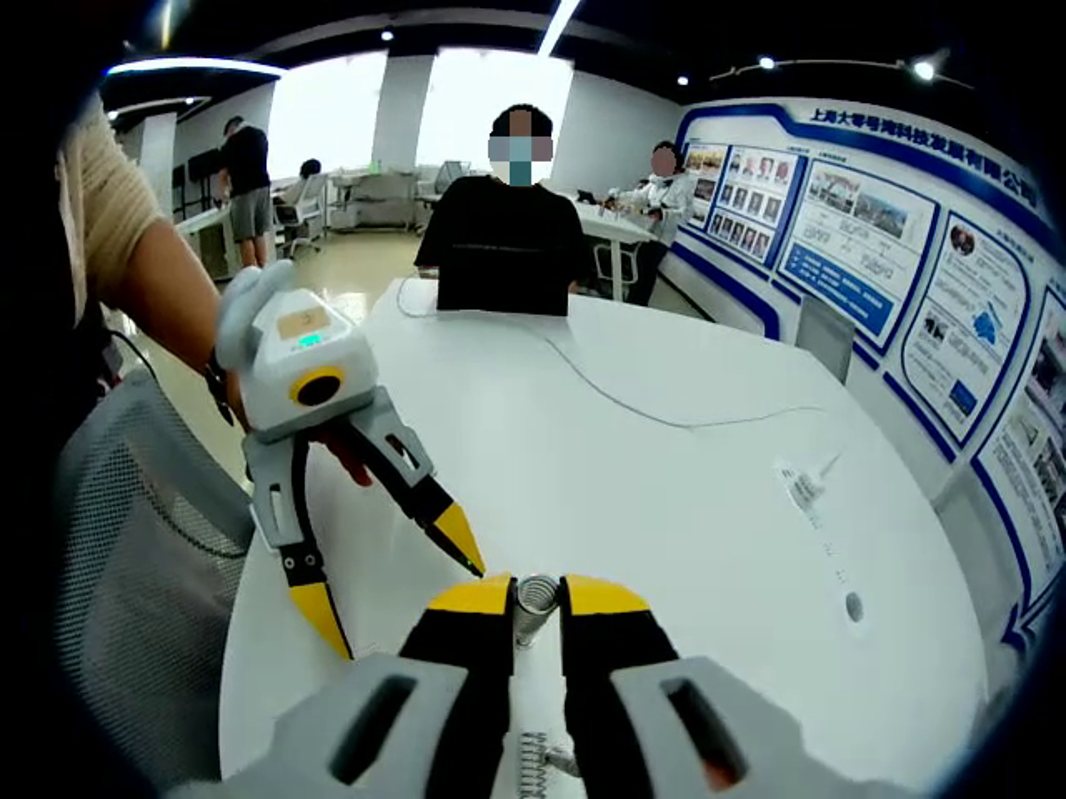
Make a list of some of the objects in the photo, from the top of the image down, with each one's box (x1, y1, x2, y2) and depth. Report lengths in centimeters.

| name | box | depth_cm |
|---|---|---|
| blue white poster board | [685, 143, 728, 230] | 276.1 |
| blue white poster board | [708, 146, 800, 266] | 226.8 |
| gray mesh chair | [273, 173, 328, 258] | 262.4 |
| black laptop | [438, 246, 570, 316] | 53.5 |

